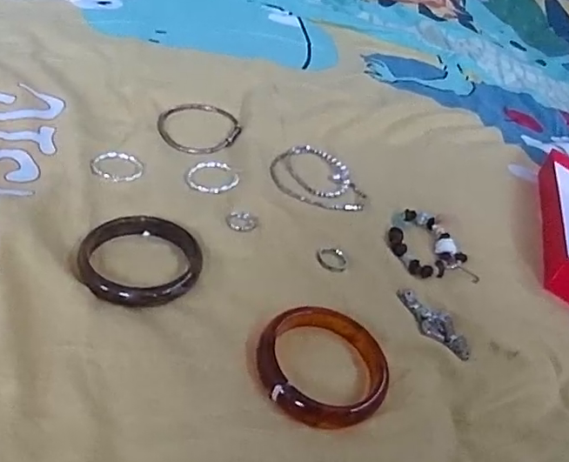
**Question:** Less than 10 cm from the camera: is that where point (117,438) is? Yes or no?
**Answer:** No

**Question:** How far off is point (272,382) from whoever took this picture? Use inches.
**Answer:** Approx. 10.4 in

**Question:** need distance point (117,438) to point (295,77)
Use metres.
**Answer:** Approx. 0.440 m

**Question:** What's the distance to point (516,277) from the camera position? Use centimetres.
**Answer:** Approx. 41.3 cm

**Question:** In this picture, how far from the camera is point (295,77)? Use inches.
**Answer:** Approx. 22.2 in

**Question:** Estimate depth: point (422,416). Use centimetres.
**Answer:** Approx. 28.3 cm

